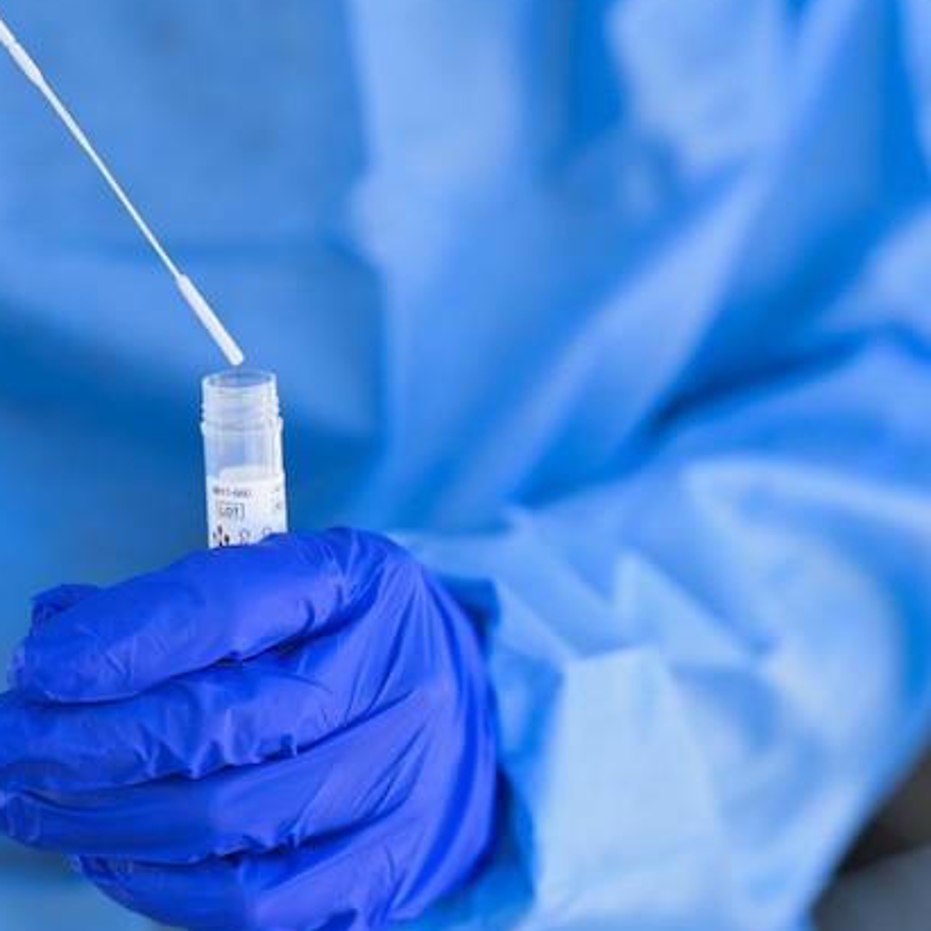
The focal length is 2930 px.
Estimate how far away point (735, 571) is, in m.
0.71
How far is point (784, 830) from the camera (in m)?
0.72
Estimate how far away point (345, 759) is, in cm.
60.2
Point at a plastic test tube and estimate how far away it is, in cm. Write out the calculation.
Position in the image: (243, 456)
Edge pixels: (241, 370), (245, 542)
Size in the image = √((245 - 241)² + (542 - 370)²) = 172 px
Actual size ≈ 3.7 cm
Distance from the camera = focal length · actual size / size in the image = 2930 · 3.7 / 172 = 63.0 cm
